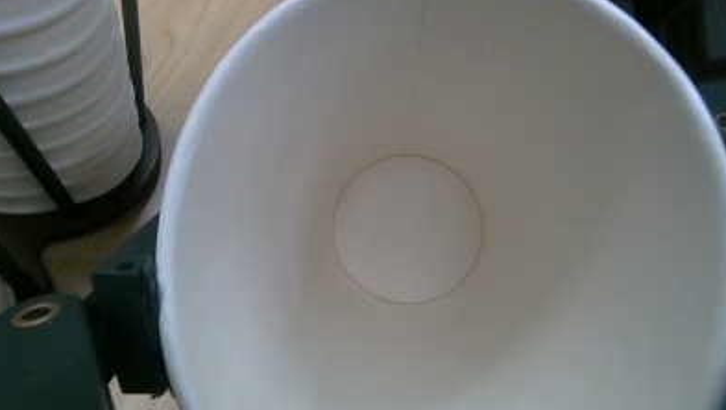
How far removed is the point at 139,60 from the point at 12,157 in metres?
0.074

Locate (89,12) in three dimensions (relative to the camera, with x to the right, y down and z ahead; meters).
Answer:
(-0.096, -0.068, 0.137)

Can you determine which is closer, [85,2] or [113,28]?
[85,2]

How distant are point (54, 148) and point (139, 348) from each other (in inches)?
5.35

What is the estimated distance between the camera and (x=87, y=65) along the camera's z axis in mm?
146

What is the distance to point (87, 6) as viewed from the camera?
0.444 ft

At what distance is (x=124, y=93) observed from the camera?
18.1cm

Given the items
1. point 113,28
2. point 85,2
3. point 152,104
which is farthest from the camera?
point 152,104

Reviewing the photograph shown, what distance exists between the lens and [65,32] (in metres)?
0.131

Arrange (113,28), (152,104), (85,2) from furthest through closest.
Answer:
(152,104), (113,28), (85,2)

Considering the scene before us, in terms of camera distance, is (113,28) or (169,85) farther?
(169,85)

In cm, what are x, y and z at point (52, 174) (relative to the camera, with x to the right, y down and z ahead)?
(-12.9, -1.3, 16.3)

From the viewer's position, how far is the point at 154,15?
0.285m

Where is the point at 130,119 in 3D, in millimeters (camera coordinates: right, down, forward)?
(-114, -42, 192)

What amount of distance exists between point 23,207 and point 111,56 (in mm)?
82

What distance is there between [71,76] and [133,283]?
0.122m

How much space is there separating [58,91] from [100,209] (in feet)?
0.237

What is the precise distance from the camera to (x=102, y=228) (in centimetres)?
20.1

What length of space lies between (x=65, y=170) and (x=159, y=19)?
167 mm

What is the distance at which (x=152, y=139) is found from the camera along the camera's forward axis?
0.731 ft

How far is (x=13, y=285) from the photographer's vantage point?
0.528 ft

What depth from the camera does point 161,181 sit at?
223mm
